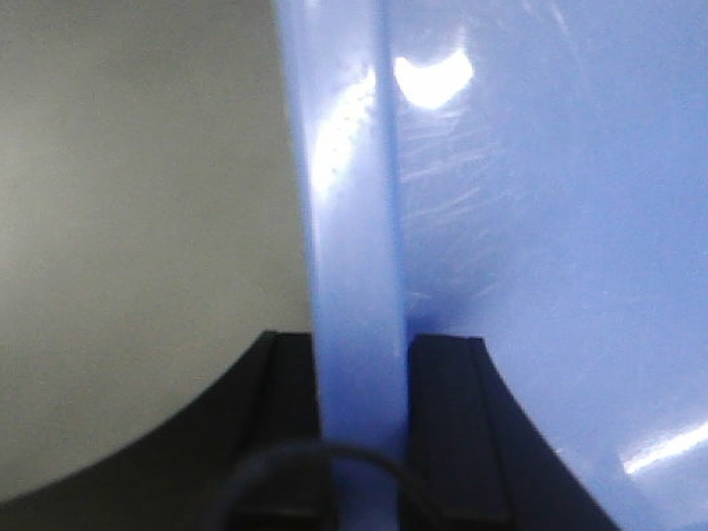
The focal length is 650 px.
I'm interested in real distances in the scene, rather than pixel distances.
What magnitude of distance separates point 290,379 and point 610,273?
0.103m

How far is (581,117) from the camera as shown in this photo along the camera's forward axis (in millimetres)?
153

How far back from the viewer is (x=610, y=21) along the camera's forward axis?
147 millimetres

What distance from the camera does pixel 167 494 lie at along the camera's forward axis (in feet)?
0.218

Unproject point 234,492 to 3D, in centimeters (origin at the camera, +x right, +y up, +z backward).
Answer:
(-1.3, -2.4, -6.9)

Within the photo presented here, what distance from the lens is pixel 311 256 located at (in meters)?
0.088

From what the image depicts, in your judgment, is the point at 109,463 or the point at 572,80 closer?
the point at 109,463

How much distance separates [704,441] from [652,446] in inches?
0.59

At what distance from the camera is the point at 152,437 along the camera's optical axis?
7.9 cm

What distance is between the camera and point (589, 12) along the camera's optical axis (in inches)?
5.76

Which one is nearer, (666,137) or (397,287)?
(397,287)

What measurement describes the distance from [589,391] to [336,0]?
13.7cm

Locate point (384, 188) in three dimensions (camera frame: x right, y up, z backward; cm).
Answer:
(0.4, 1.0, -8.3)

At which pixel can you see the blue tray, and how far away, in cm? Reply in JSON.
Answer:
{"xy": [569, 218], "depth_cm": 16.0}

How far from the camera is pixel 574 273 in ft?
0.541

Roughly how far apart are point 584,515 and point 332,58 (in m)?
0.059

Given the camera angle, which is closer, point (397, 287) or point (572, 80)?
point (397, 287)

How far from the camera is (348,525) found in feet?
0.294
